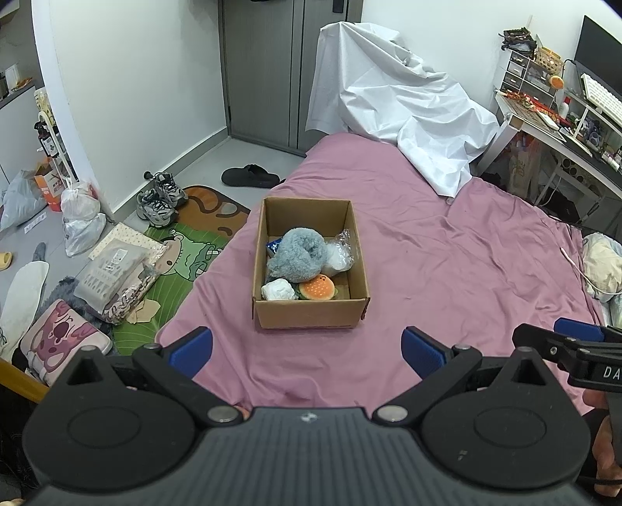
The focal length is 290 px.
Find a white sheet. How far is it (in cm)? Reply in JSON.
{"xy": [404, 104], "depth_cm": 84.4}
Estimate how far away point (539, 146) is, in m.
0.80
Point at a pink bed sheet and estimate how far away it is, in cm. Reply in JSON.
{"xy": [446, 265], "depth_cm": 52.3}
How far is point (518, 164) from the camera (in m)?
0.88
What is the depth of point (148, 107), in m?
1.08
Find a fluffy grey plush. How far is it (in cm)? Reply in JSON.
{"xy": [297, 255], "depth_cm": 42.9}
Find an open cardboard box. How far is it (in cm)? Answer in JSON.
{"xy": [306, 315], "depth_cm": 40.2}
